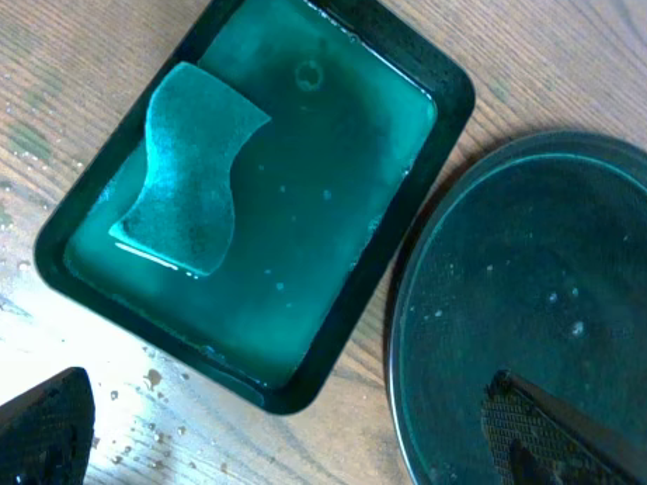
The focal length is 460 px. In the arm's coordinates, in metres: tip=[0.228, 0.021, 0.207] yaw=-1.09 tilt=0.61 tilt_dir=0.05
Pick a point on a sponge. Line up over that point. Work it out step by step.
Sponge: pixel (204, 120)
Spot straight below the gripper: (195, 312)
Gap right in the image: about -0.002 m
Gap up in the image: about 0.118 m
Image right, in the arm's axes = (cos(yaw), sin(yaw)) = (cos(-1.09), sin(-1.09)) = (0.462, -0.887)
Image up, in the arm's axes = (-sin(yaw), cos(yaw)) = (0.887, 0.462)
Move = gap right * image right + gap up * image up = -0.002 * (0.462, -0.887) + 0.118 * (0.887, 0.462) = (0.104, 0.056) m
New position = tip + move = (0.228, 0.021) + (0.104, 0.056) = (0.332, 0.077) m
Distance to move = sqrt(0.104^2 + 0.056^2) = 0.118 m
Already lined up (within 0.02 m)? 0.118 >= 0.02, so no
